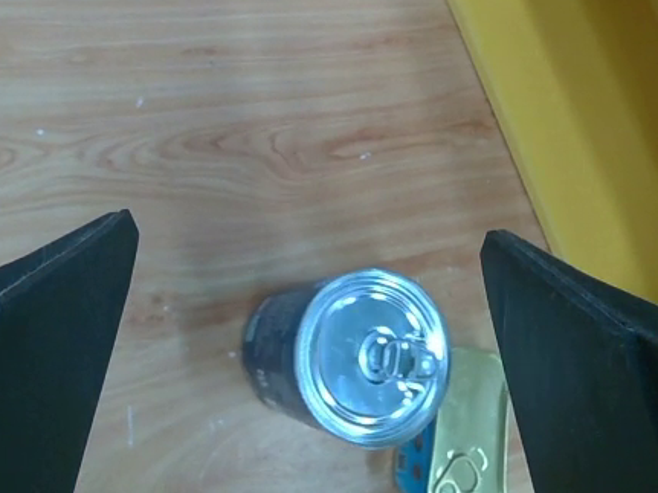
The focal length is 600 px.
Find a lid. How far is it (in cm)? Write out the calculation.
Location: (370, 348)
Opposite edges: (371, 269), (371, 447)
Size in the image = 447 - 269 = 178 px
Physical size: about 8.4 cm
Distance from the camera = focal length * physical size / size in the image = 600 * 8.4 / 178 = 28.3 cm
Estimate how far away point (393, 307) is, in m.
0.304
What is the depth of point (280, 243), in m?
0.406
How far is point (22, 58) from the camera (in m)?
0.377
